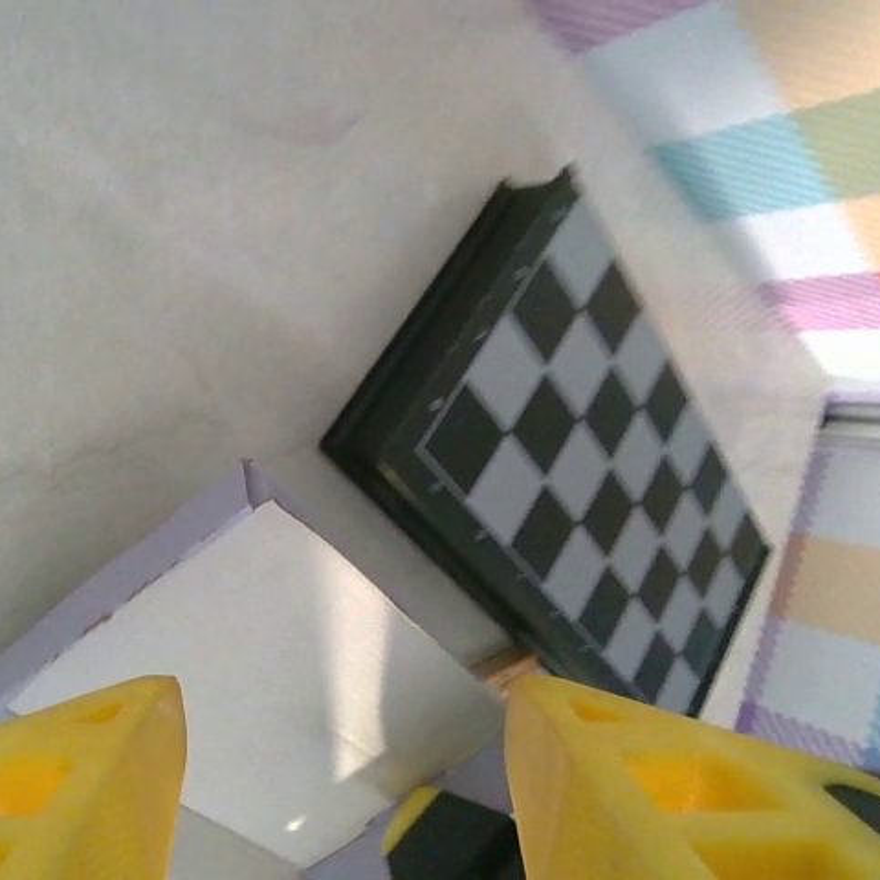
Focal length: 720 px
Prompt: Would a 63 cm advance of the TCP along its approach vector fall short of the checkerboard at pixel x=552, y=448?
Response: nope

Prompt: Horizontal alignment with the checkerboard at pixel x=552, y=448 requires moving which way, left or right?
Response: I'm going with right.

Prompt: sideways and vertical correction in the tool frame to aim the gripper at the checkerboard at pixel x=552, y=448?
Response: Move 10.7 cm right and 9.0 cm down.

